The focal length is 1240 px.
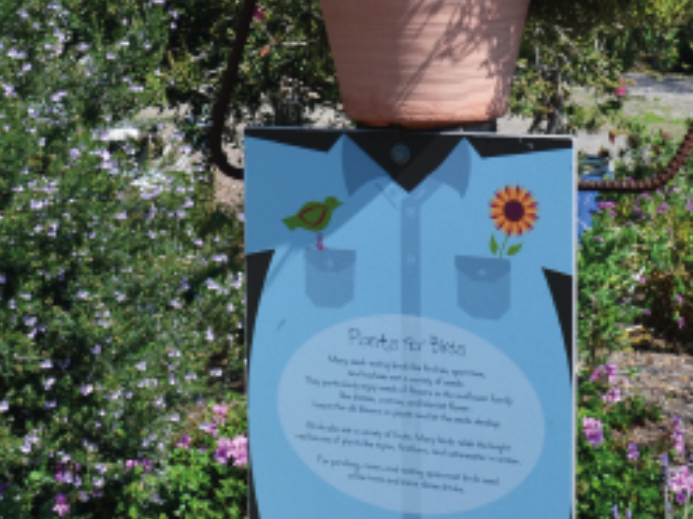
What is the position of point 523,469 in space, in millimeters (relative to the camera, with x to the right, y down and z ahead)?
(222, 263, 1568)

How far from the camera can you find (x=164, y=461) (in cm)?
326

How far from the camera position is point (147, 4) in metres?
3.77

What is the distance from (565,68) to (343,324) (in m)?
2.31

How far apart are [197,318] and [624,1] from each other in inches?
82.8

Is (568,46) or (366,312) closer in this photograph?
(366,312)

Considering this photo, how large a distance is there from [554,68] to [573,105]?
0.54 metres

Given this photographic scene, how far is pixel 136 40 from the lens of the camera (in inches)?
139

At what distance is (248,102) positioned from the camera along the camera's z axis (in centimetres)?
404

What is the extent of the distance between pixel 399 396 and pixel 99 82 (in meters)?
2.05

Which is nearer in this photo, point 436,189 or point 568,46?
point 436,189

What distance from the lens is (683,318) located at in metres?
4.04

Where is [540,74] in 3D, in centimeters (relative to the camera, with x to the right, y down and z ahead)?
(56, -54, 354)

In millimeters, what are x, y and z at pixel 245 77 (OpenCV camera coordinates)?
(-322, -580, 3937)

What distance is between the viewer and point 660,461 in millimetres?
2839

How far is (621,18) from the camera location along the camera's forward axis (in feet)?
5.28

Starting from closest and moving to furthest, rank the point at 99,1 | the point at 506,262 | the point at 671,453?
the point at 506,262 < the point at 671,453 < the point at 99,1

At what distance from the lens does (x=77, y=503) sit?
3245 mm

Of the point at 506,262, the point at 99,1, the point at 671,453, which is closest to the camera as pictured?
the point at 506,262

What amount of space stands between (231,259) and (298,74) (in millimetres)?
663

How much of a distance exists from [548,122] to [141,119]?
1379 mm

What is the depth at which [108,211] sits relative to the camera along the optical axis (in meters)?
3.14
